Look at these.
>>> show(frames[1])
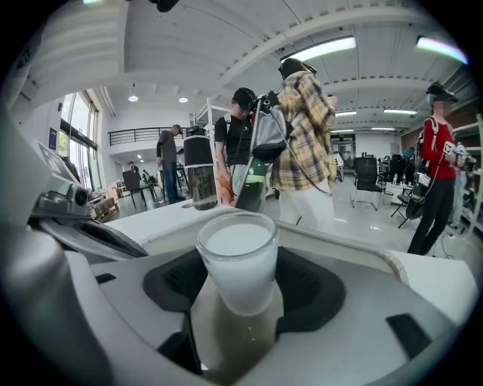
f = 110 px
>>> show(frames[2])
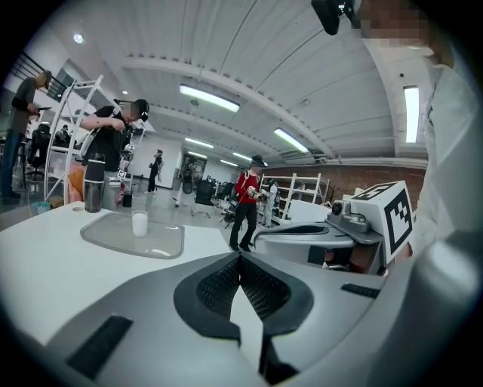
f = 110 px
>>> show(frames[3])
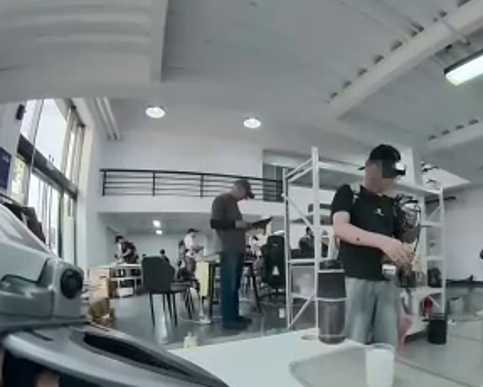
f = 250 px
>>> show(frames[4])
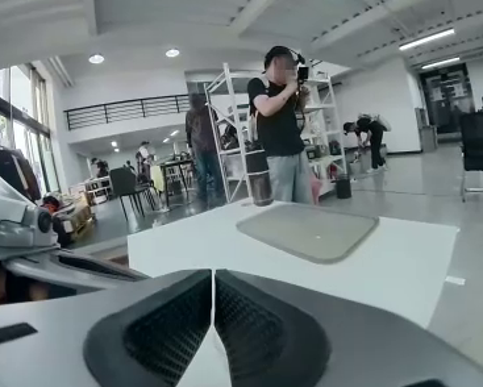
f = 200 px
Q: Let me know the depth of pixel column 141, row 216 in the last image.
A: 302.9 centimetres
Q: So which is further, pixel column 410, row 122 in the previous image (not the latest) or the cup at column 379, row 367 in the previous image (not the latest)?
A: pixel column 410, row 122 in the previous image (not the latest)
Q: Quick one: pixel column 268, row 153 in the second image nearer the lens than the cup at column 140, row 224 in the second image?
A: no
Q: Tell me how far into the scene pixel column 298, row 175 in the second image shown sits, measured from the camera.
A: 439.7 centimetres
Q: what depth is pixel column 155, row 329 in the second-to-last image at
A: 274.2 centimetres
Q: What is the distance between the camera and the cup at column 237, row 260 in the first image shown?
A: 6.1 centimetres
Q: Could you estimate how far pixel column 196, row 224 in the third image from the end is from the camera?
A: 253.2 centimetres
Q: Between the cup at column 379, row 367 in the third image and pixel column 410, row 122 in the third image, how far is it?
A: 393.0 centimetres
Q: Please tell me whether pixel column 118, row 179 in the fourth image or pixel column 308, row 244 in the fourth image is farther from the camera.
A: pixel column 118, row 179 in the fourth image
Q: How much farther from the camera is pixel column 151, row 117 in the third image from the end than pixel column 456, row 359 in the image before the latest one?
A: 157.4 centimetres
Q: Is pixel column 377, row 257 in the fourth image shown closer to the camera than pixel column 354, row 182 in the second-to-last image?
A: yes
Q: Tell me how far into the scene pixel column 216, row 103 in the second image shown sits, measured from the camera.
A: 190.3 centimetres
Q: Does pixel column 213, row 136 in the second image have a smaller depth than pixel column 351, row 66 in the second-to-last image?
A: no
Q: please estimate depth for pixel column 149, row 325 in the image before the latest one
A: 291.2 centimetres
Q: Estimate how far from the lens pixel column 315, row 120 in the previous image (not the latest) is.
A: 314.2 centimetres
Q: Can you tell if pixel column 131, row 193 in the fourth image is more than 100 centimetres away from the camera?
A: yes
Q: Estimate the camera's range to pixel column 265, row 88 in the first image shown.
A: 242.9 centimetres
